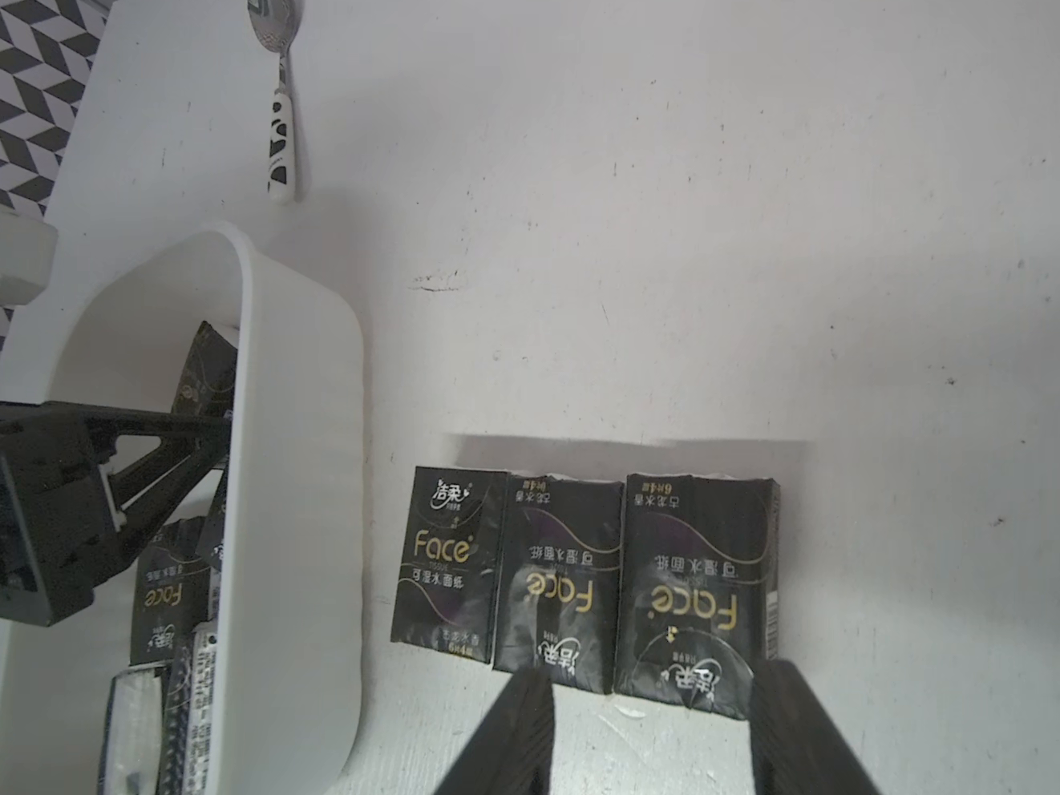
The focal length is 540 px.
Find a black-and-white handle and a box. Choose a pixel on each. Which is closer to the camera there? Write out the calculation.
Black-and-white handle: at (281, 139), depth ≈ 32.1 cm
Box: at (702, 526), depth ≈ 15.7 cm
Compare the depths: 15.7 < 32.1
Closer: box
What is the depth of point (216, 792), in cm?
16.4
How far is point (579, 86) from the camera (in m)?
0.240
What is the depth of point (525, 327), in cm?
22.5
